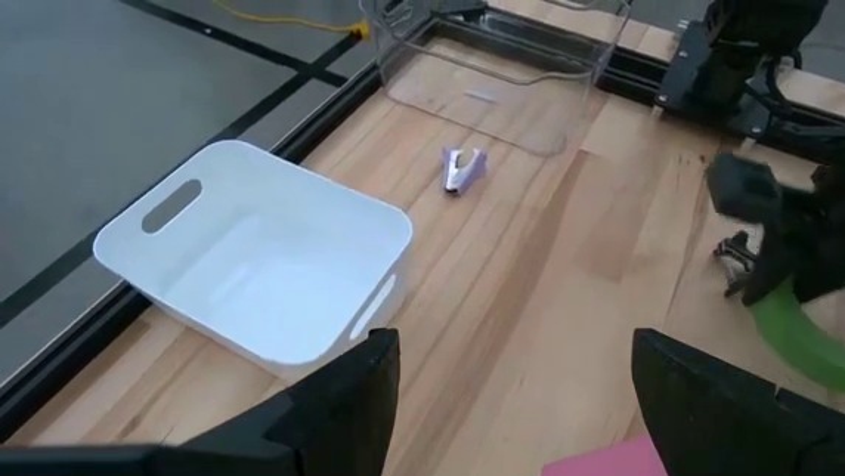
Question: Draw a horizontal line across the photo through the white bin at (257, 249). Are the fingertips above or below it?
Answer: Below

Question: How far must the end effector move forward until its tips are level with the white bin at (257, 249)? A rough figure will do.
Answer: 12 inches

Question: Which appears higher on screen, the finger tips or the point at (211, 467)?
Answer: The finger tips

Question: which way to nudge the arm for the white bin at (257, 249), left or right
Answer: Left

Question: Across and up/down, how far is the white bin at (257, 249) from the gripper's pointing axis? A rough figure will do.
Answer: Left: 8 inches, down: 3 inches

